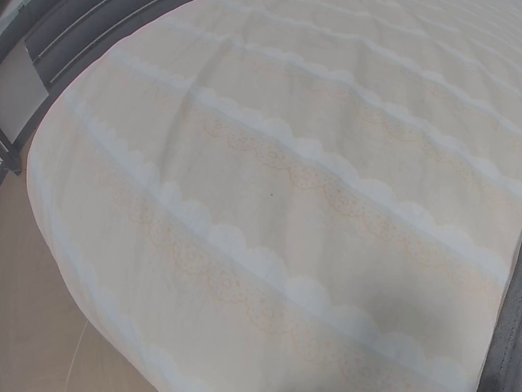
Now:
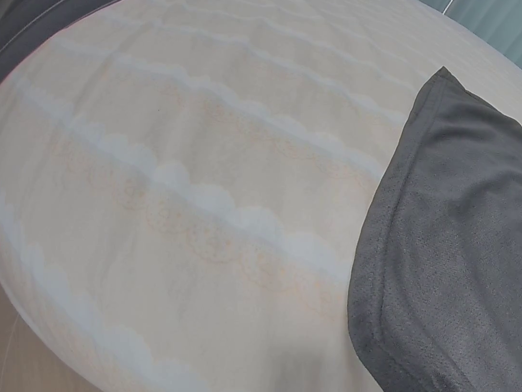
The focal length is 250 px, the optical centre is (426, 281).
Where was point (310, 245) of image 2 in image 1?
[440, 364]
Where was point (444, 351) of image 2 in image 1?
out of view
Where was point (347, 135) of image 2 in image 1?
[469, 223]
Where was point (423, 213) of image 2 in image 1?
out of view
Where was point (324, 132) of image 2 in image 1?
[447, 221]
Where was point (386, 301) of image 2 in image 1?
out of view
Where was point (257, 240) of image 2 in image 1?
[396, 362]
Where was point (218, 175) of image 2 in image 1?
[352, 289]
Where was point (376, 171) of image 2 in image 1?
[496, 270]
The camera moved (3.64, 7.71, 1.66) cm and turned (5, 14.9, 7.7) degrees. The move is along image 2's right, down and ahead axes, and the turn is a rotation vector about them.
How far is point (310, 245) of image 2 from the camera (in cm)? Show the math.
Match in image 1: (440, 364)
Lens distortion: too large to triangulate
Depth by eye ≈ 11.4 cm
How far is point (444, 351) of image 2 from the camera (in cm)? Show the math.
Match in image 1: out of view, so can't triangulate
Depth by eye ≈ 12.4 cm
